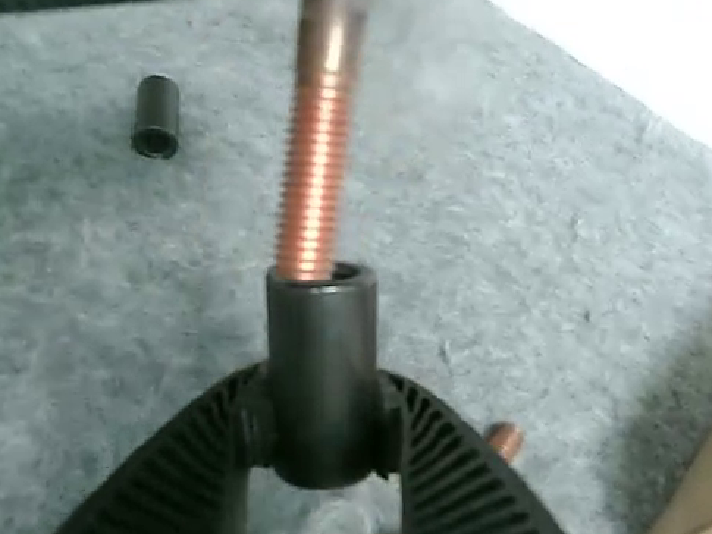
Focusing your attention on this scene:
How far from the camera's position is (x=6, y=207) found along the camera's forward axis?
230 mm

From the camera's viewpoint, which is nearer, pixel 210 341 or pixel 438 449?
pixel 438 449

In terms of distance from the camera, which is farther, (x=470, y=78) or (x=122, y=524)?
(x=470, y=78)

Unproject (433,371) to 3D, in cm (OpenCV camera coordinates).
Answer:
(2.8, 3.8, 23.7)

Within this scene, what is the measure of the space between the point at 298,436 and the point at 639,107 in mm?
387

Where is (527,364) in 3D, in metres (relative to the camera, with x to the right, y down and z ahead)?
(0.065, 0.037, 0.251)

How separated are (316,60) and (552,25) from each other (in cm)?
38.5

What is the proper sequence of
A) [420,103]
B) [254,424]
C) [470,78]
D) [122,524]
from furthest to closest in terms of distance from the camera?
[470,78]
[420,103]
[254,424]
[122,524]

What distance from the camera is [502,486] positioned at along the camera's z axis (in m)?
0.094

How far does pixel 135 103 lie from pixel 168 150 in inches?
1.37

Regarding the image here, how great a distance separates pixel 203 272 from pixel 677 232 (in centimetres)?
24.8

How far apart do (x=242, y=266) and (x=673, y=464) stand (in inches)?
6.80

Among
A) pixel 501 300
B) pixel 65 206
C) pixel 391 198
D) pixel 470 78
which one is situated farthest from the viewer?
pixel 470 78

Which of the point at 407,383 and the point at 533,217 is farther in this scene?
the point at 533,217

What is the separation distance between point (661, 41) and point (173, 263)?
338 mm

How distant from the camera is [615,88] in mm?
432

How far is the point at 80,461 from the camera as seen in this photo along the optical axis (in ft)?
0.599

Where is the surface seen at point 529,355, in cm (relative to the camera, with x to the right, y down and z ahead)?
(6.6, 3.4, 25.4)

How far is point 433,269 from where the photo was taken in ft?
0.889

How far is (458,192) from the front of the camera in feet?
1.020

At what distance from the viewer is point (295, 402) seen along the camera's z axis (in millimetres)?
113

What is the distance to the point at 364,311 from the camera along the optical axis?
11.4 cm

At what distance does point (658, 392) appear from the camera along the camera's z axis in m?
0.264
